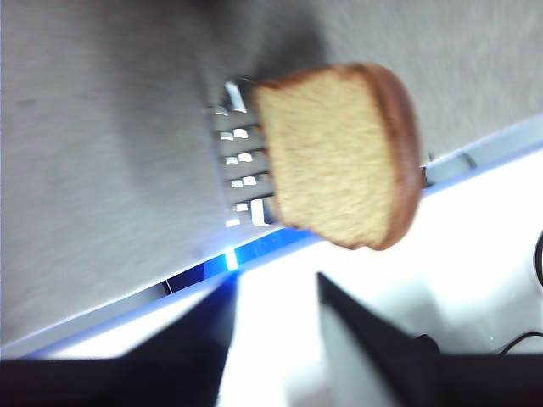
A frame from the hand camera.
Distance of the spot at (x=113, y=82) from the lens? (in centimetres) 27.1 centimetres
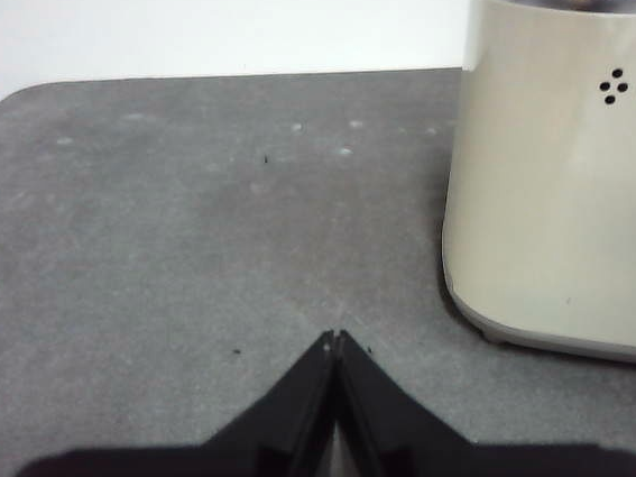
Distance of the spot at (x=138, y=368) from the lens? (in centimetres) 27.2 centimetres
